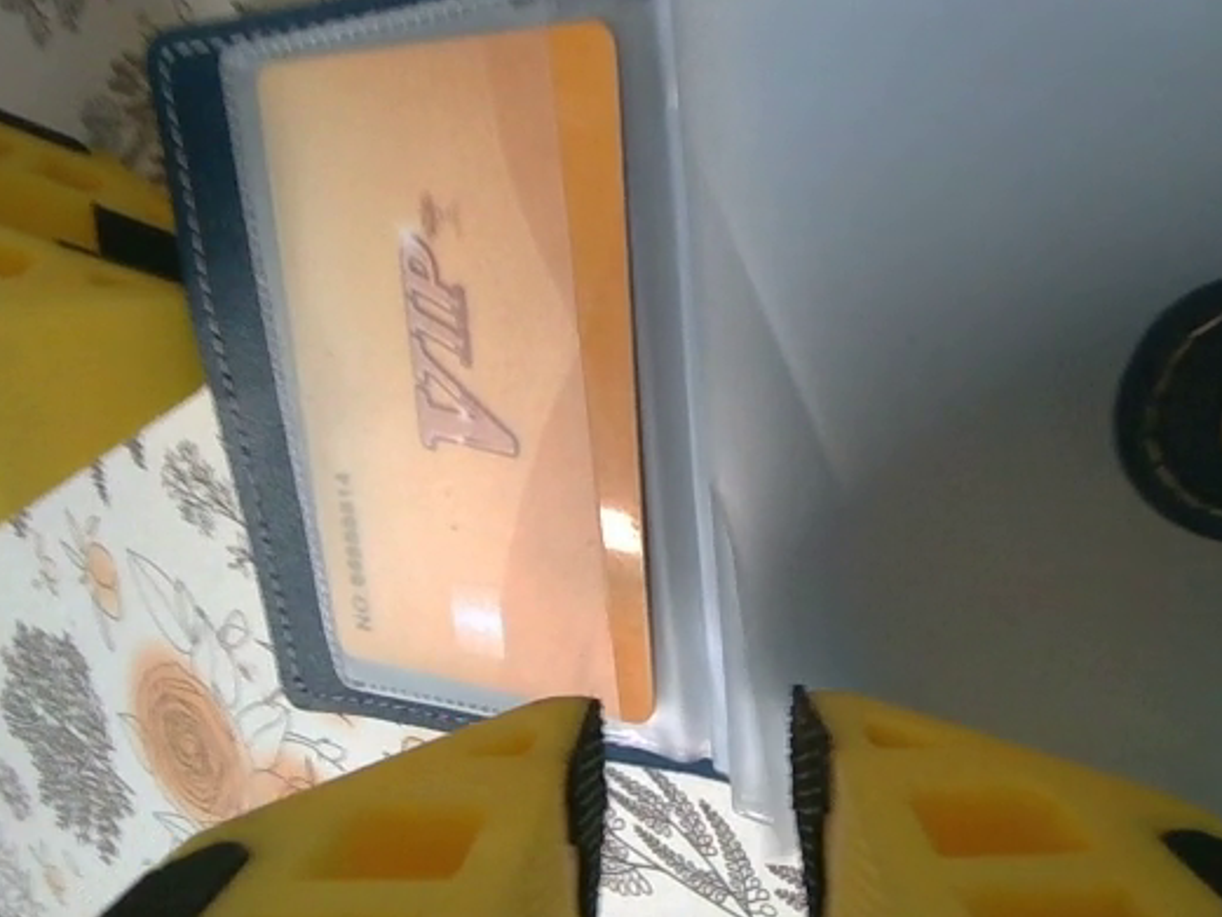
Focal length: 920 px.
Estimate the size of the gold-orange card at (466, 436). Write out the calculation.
Physical span ≈ 8.6 cm
Opposite edges: (434, 44), (488, 689)
Span in the image = √((488 - 434)² + (689 - 44)²) = 647 px
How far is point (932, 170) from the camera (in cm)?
8.5
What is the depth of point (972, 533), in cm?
9.2
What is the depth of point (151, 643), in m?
0.195
